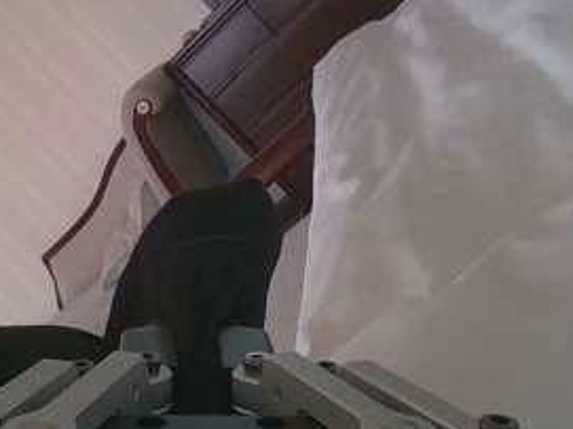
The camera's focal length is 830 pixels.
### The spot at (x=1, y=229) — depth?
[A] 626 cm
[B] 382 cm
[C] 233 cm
B

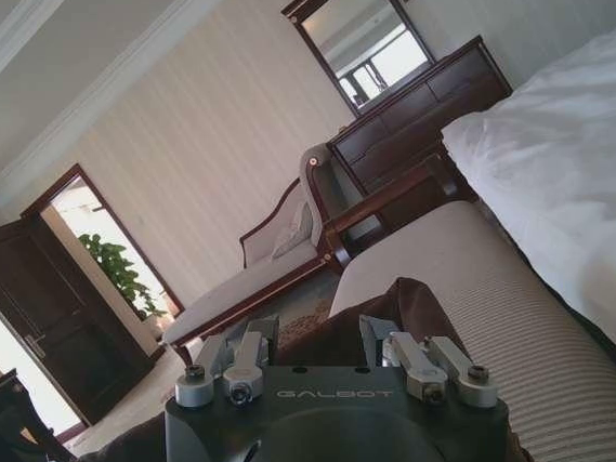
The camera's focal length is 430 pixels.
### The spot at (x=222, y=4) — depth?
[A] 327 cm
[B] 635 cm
A

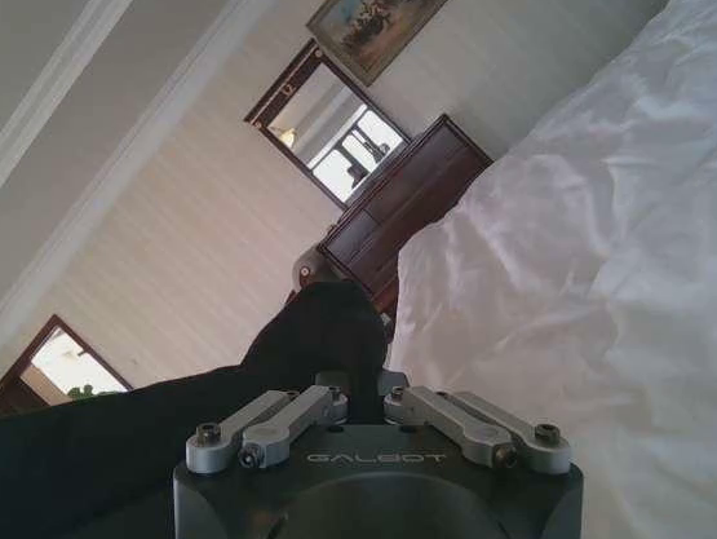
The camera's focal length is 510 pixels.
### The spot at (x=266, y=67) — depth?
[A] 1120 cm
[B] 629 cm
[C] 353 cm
C

